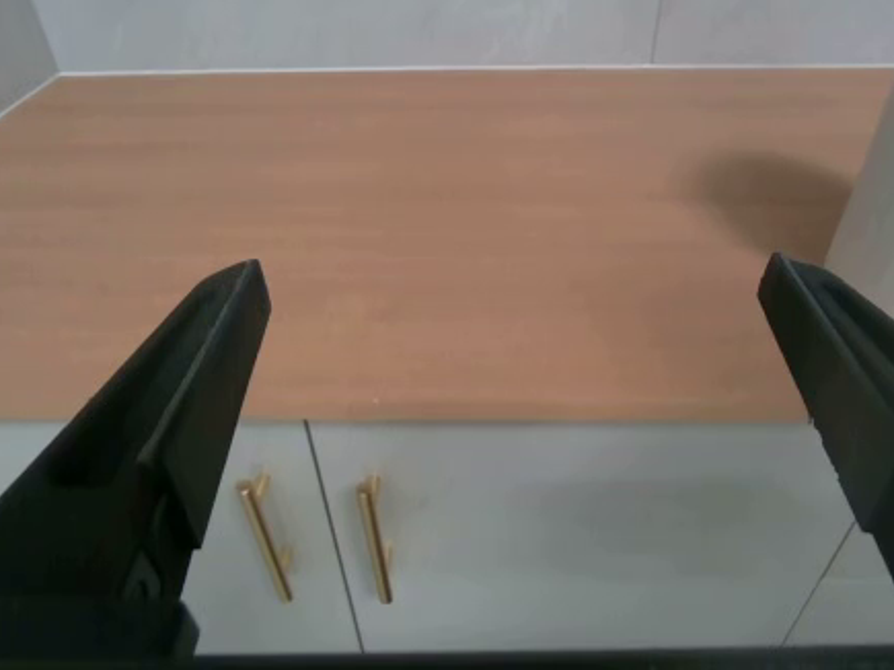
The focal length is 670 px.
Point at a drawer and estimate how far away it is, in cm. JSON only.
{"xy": [619, 535], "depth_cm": 52.2}
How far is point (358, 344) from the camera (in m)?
0.441
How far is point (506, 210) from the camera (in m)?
0.581
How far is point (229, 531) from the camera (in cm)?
50.7
